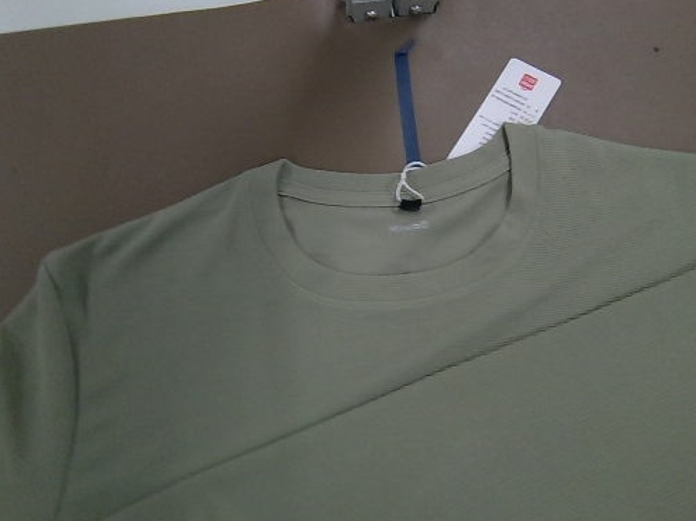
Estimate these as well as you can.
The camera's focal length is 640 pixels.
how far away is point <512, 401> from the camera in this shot Approx. 15.4 inches.
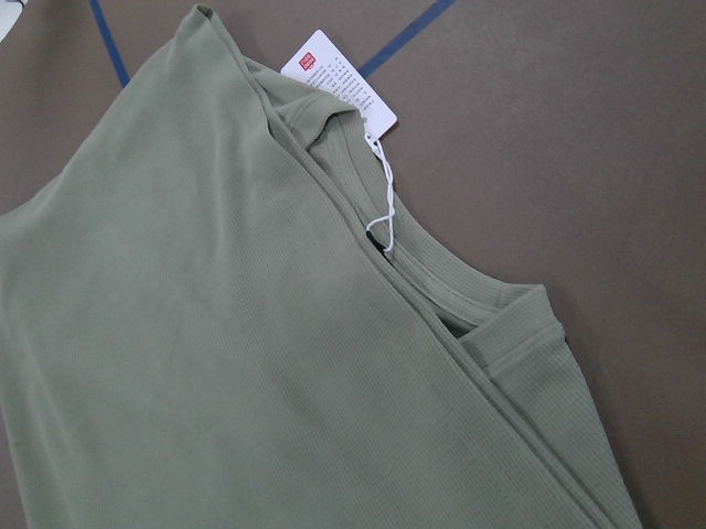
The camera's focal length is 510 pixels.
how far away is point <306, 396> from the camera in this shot Approx. 11.2 inches.
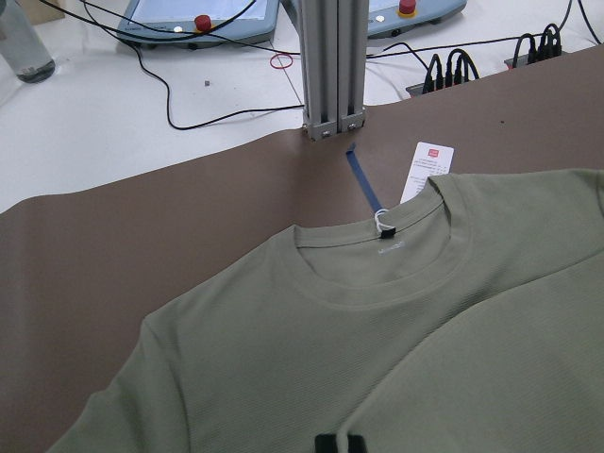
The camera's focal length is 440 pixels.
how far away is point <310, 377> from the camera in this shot Approx. 14.2 inches.
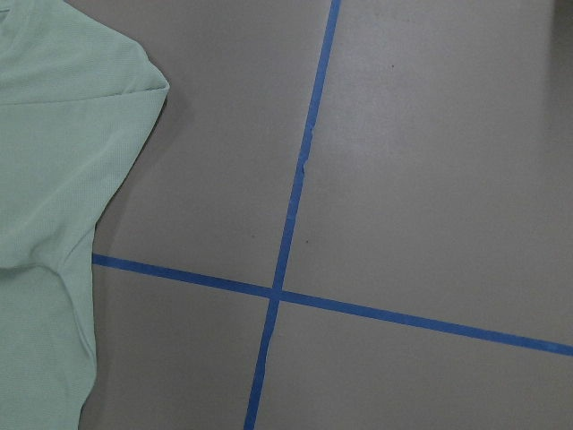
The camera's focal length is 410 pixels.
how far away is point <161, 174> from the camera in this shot Approx. 16.7 inches.
